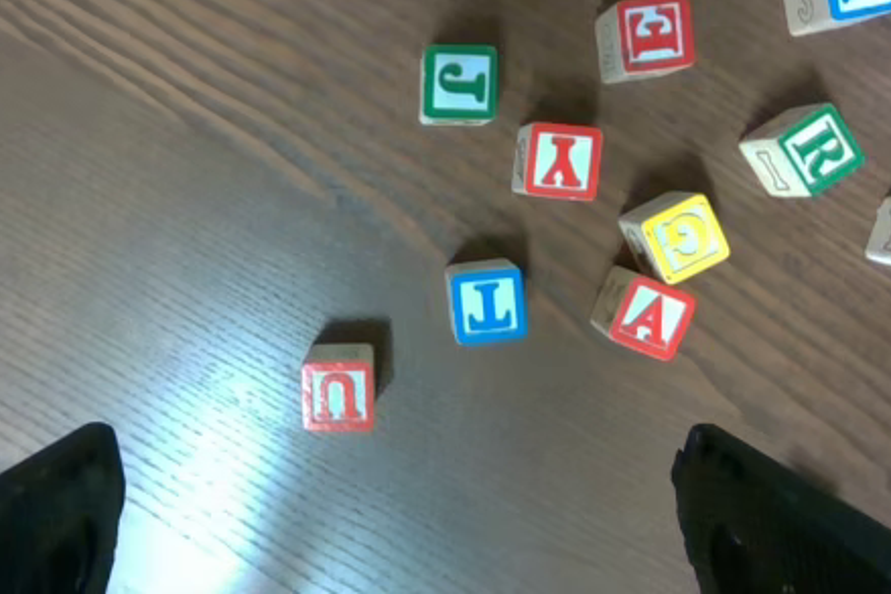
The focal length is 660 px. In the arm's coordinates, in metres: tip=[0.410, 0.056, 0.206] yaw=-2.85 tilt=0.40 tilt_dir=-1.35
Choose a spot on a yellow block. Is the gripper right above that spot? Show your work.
Yellow block: at (680, 232)
Going straight down, the gripper lands at: (379, 274)
Gap right in the picture ≈ 0.127 m
Gap up in the picture ≈ 0.022 m
Picture right, in the arm's axes = (cos(yaw), sin(yaw)) = (cos(-2.85), sin(-2.85)) = (-0.958, -0.287)
Picture up, in the arm's axes = (-sin(yaw), cos(yaw)) = (0.287, -0.958)
Move = gap right * picture right + gap up * picture up = 0.127 * (-0.958, -0.287) + 0.022 * (0.287, -0.958) = (-0.115, -0.058) m
New position = tip + move = (0.410, 0.056) + (-0.115, -0.058) = (0.295, -0.002) m
Length of the move = sqrt((-0.115)^2 + (-0.058)^2) = 0.129 m
Lined up (within 0.02 m)? 0.129 >= 0.02, so no
